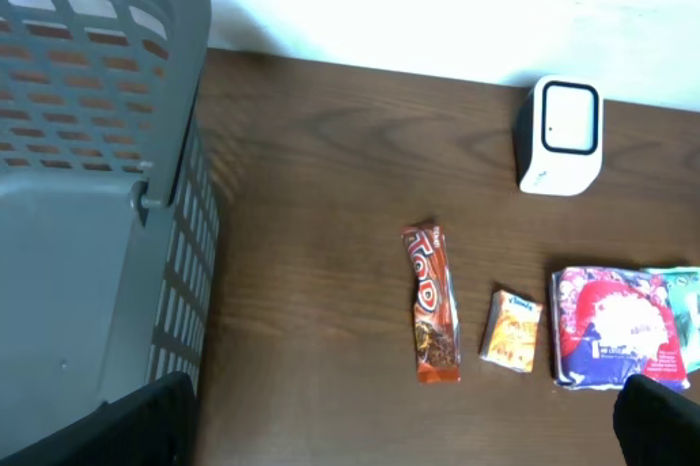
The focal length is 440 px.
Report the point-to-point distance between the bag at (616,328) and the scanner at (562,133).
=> About 22.5 centimeters
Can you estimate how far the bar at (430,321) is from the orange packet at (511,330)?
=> About 8.5 centimeters
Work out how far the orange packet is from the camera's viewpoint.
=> About 45.6 centimeters
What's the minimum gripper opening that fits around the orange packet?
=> About 5.2 centimeters
